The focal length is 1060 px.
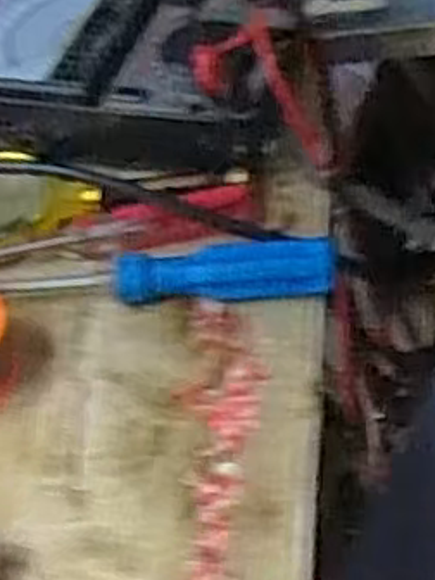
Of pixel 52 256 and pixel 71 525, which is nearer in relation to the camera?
pixel 71 525

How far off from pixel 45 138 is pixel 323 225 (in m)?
0.137

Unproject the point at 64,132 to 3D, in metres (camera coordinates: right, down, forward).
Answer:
(-0.071, -0.073, 0.499)

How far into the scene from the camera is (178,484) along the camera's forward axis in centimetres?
37.6

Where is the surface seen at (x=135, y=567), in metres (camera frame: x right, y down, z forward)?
(-0.028, 0.094, 0.353)

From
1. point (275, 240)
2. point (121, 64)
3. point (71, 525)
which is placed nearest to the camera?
point (71, 525)

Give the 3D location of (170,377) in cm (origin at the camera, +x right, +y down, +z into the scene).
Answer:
(-1.9, 3.4, 41.4)

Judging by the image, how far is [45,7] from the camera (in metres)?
0.542

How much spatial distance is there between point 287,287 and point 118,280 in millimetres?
70

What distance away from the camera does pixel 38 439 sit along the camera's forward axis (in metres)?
0.394

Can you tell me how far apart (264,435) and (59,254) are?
132 mm

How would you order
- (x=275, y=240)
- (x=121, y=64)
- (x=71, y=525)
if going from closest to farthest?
(x=71, y=525) < (x=275, y=240) < (x=121, y=64)

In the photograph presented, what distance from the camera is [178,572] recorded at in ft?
1.149

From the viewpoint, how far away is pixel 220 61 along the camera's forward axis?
1.512ft

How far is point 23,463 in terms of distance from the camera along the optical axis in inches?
15.23

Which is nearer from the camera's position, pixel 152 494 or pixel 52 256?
pixel 152 494

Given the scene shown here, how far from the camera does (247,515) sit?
0.364 m

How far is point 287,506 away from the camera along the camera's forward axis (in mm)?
366

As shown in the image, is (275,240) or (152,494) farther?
(275,240)

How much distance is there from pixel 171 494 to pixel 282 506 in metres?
0.040

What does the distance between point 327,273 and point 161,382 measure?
0.082 meters

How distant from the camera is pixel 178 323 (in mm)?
432

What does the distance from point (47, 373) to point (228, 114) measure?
0.142 meters
